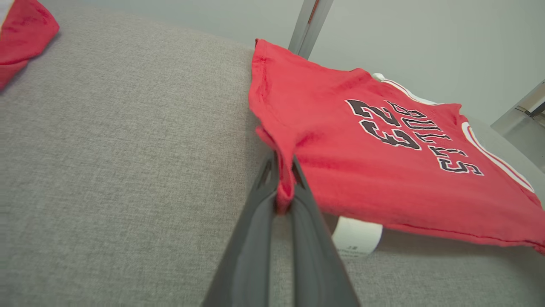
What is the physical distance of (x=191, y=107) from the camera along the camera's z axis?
195mm

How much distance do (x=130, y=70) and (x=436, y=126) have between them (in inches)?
16.46

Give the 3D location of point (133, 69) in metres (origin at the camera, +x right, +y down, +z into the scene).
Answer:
(-0.143, -0.080, 0.210)

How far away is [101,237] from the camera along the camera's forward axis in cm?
11.2

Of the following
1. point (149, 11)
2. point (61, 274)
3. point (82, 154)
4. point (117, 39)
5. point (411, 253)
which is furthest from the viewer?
point (149, 11)

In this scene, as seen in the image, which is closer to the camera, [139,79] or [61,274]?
[61,274]

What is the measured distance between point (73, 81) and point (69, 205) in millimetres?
124

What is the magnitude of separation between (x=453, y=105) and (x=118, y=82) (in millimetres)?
521

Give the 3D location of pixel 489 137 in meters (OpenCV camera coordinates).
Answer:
(0.482, -0.022, 0.436)

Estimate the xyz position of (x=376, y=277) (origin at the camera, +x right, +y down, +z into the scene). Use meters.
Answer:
(0.075, 0.093, 0.144)

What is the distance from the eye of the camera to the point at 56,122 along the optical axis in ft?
0.479

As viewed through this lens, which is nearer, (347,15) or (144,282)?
(144,282)

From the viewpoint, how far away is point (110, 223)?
118 millimetres

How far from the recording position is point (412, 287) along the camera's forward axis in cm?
14.7

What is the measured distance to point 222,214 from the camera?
14.0cm

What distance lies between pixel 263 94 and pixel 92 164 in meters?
0.159

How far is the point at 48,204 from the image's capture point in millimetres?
114

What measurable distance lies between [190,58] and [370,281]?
0.289 meters

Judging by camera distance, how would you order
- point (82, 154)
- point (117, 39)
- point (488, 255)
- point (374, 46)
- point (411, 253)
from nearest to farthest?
point (82, 154) < point (411, 253) < point (488, 255) < point (117, 39) < point (374, 46)

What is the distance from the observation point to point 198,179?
0.491ft

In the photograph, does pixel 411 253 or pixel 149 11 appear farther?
pixel 149 11

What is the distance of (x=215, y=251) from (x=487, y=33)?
1.001 metres

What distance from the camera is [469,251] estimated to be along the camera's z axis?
181 millimetres
